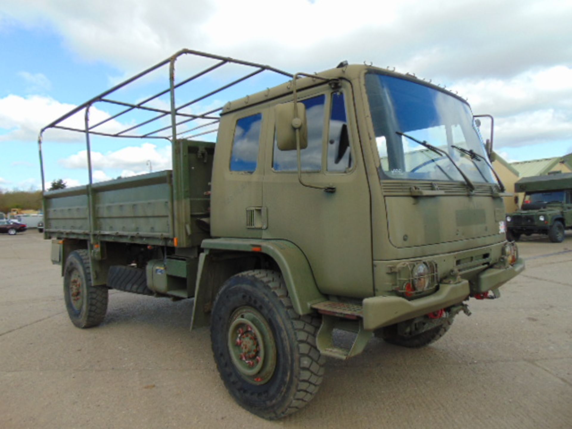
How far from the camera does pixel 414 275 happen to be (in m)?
3.01

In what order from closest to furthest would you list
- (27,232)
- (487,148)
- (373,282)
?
(373,282) < (487,148) < (27,232)

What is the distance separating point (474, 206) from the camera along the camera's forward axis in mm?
3646

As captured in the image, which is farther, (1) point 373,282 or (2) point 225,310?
(2) point 225,310

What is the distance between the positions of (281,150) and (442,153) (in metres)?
1.26

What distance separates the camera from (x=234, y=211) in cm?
400

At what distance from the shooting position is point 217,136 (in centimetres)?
432

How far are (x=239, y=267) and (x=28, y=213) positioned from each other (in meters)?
57.6

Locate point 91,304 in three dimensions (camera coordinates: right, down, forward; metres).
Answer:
(-2.57, 1.19, 6.01)

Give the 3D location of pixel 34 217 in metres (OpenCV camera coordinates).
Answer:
(-25.14, 0.28, 45.50)

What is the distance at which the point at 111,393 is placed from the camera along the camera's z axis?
157 inches

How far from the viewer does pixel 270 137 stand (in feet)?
12.4

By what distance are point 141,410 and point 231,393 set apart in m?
0.72

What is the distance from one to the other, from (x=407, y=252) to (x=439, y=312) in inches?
32.7

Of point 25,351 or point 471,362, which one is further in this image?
point 25,351

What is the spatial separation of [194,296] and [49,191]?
4.14m

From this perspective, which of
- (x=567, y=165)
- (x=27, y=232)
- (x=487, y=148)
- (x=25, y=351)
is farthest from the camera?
(x=27, y=232)

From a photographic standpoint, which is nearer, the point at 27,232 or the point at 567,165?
the point at 567,165

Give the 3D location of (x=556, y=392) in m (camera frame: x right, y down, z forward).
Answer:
(2.20, 1.45, 3.71)

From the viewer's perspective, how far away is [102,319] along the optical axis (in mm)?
6250

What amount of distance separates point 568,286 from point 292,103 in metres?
7.20

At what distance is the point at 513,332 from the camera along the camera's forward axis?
17.6 ft

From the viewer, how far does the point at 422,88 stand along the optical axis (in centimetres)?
369
